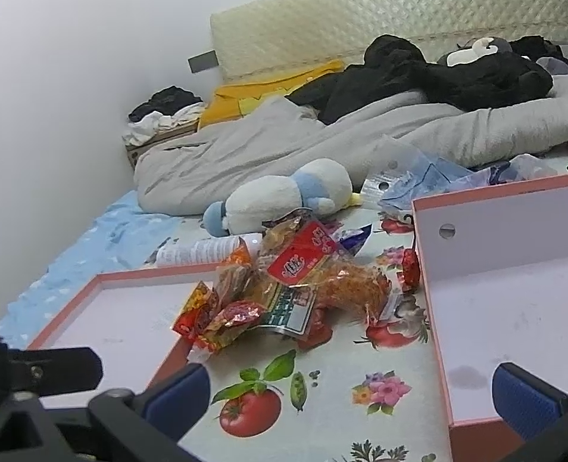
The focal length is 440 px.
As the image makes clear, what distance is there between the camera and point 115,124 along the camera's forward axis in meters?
2.057

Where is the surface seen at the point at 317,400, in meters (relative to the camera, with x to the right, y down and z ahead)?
(0.031, 0.172, 0.428)

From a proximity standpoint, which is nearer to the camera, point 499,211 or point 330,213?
point 499,211

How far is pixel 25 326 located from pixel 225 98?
1541 mm

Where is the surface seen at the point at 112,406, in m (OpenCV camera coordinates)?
(-0.036, 0.035, 0.081)

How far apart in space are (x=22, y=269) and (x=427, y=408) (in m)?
1.557

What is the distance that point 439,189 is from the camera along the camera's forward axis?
0.723 m

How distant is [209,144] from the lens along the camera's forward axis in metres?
1.328

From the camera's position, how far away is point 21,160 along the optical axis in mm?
1488

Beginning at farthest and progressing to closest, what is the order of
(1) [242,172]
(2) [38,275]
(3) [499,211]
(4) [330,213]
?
(2) [38,275]
(1) [242,172]
(4) [330,213]
(3) [499,211]

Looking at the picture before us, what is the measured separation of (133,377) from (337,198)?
1.454 feet

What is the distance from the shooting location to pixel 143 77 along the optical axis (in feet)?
7.552

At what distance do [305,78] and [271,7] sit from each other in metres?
0.445

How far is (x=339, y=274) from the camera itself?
0.537 m

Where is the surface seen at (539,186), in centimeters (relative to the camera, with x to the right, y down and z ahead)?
(30.5, -5.8, 47.1)

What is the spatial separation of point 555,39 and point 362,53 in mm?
945

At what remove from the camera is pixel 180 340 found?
1.768 ft

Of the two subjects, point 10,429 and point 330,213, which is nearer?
point 10,429

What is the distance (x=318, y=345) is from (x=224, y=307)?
140 millimetres

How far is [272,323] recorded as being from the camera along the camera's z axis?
49.9 cm

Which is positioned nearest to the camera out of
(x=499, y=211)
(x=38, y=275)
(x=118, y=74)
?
(x=499, y=211)

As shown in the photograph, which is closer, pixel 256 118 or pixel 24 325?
pixel 24 325

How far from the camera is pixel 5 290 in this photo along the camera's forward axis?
1356 mm
